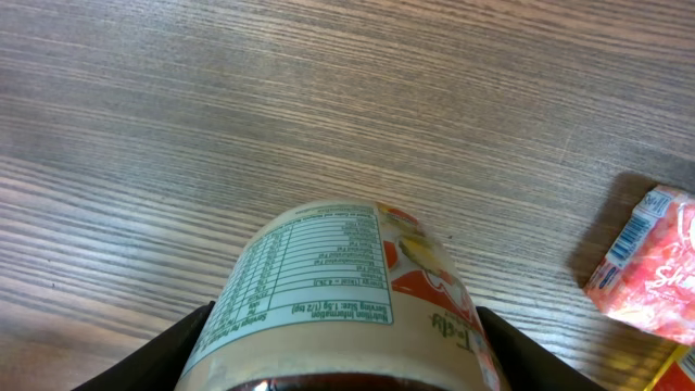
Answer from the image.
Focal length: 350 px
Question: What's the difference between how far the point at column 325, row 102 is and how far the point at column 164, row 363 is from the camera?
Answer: Relative to the camera, the point at column 325, row 102 is deeper than the point at column 164, row 363 by 0.124 metres.

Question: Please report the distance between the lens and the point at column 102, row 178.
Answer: Seen from the camera, the point at column 102, row 178 lies at a depth of 0.216 metres.

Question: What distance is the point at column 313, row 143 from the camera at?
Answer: The point at column 313, row 143 has a depth from the camera of 0.198 metres.

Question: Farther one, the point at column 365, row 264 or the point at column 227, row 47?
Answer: In terms of distance to the camera, between the point at column 365, row 264 and the point at column 227, row 47 the larger belongs to the point at column 227, row 47.

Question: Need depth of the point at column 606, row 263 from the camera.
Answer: The depth of the point at column 606, row 263 is 0.201 metres.

